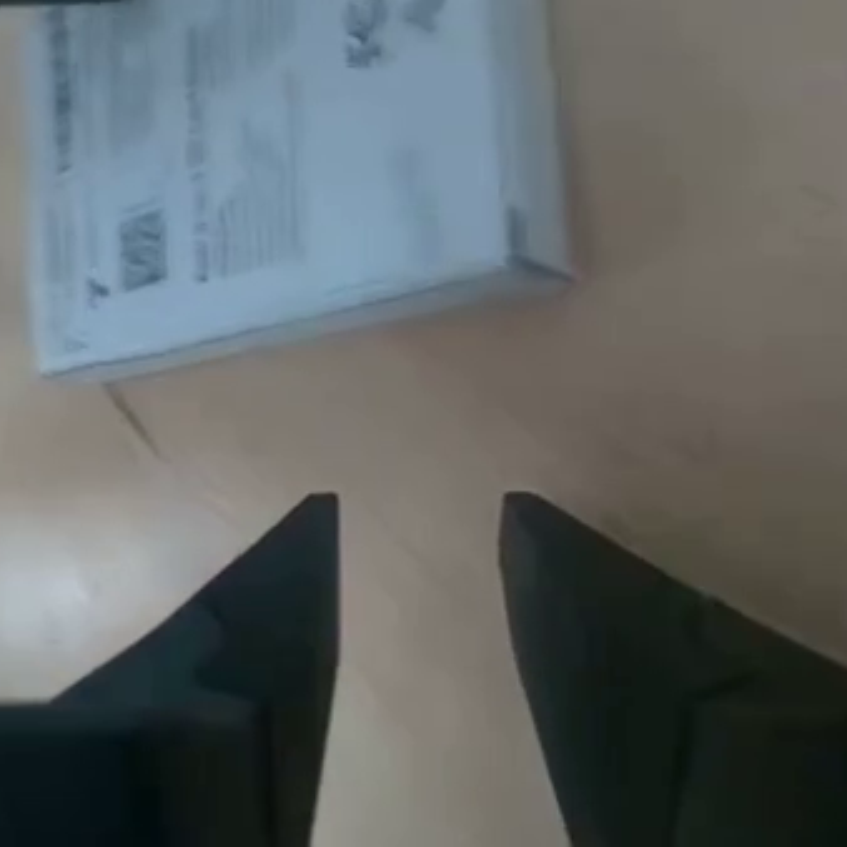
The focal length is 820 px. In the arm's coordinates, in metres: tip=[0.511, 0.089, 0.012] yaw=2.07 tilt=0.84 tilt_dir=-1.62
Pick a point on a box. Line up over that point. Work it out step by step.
Box: at (284, 134)
Where the gripper would land: (496, 527)
Gap right in the picture: about -0.036 m
Gap up in the picture: about 0.064 m
Picture right, in the arm's axes = (cos(yaw), sin(yaw)) = (cos(2.07), sin(2.07)) = (-0.479, 0.878)
Picture up, in the arm's axes = (-sin(yaw), cos(yaw)) = (-0.878, -0.479)
Move = gap right * picture right + gap up * picture up = -0.036 * (-0.479, 0.878) + 0.064 * (-0.878, -0.479) = (-0.039, -0.062) m
New position = tip + move = (0.511, 0.089) + (-0.039, -0.062) = (0.472, 0.027) m
Length of the move = sqrt((-0.039)^2 + (-0.062)^2) = 0.073 m
Lined up before the move (within 0.02 m)? 0.073 >= 0.02, so no
